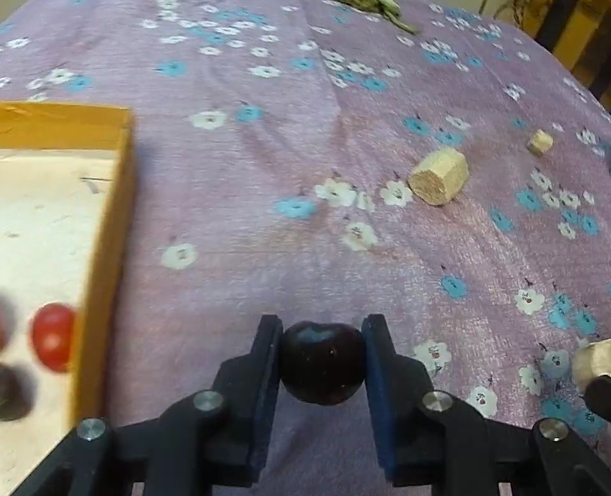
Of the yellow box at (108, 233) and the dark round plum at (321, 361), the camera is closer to the dark round plum.
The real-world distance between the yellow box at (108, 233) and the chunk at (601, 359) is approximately 23.4 cm.
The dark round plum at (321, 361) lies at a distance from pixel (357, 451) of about 7.7 cm.
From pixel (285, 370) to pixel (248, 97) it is 24.1 cm.
